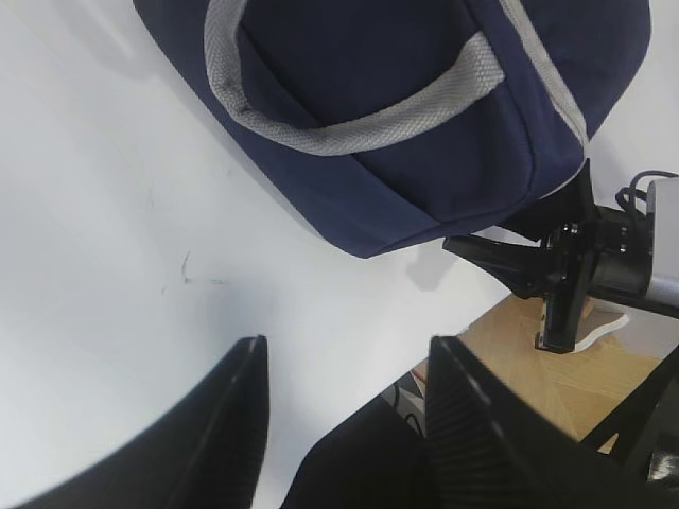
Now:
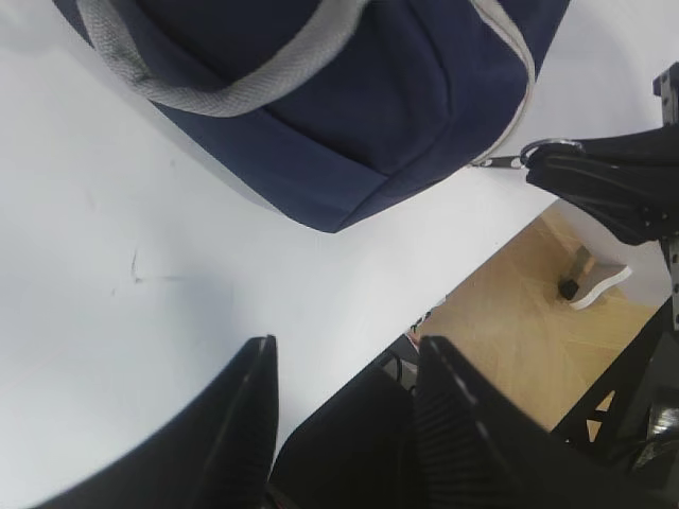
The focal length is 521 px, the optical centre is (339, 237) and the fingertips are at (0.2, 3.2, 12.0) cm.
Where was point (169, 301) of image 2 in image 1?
[211, 303]
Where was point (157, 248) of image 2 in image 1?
[208, 252]
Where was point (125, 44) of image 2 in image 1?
[235, 77]
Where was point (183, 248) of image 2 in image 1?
[230, 255]
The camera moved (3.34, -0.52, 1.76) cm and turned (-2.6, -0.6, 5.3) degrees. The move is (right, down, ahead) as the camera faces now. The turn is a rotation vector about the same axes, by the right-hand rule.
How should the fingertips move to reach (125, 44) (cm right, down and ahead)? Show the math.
Match in image 1: (235, 77)
Lens distortion: small
Without the rotation = (235, 77) rotated by (2.6, 0.6, -5.3) degrees = (224, 61)
Parallax in x = 224 - 125 = 99 px
Pixels from centre = 224 - 339 = -115 px
Depth = (focal length * move right - pixels from centre * move ahead) / parallax = (521 * 3.34 - (-115) * 1.76) / 99 = (1740.14 - (-202.4)) / 99 = 1942.54 / 99 = 19.6 cm
Right of the camera = (x - centre x) * depth / focal length = (125 - 339) * 19.6 / 521 = -8.1 cm
Down from the camera = (y - centre y) * depth / focal length = (44 - 237) * 19.6 / 521 = -7.3 cm
Offset = (right, down, depth) - fingertips = (-8.1, -7.3, 19.6) - (0.2, 3.2, 12.0) = (-8.3, -10.5, 7.6) cm
Would the fingertips close on that exact spot? no
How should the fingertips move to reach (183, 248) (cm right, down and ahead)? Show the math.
Match in image 1: (230, 255)
Lens distortion: small
Without the rotation = (230, 255) rotated by (2.6, 0.6, -5.3) degrees = (237, 241)
Parallax in x = 237 - 183 = 54 px
Pixels from centre = 237 - 339 = -102 px
Depth = (focal length * move right - pixels from centre * move ahead) / parallax = (521 * 3.34 - (-102) * 1.76) / 54 = (1740.14 - (-179.52)) / 54 = 1919.66 / 54 = 35.5 cm
Right of the camera = (x - centre x) * depth / focal length = (183 - 339) * 35.5 / 521 = -10.6 cm
Down from the camera = (y - centre y) * depth / focal length = (248 - 237) * 35.5 / 521 = 0.7 cm
Offset = (right, down, depth) - fingertips = (-10.6, 0.7, 35.5) - (0.2, 3.2, 12.0) = (-10.8, -2.5, 23.5) cm
Would the fingertips close on that exact spot? no
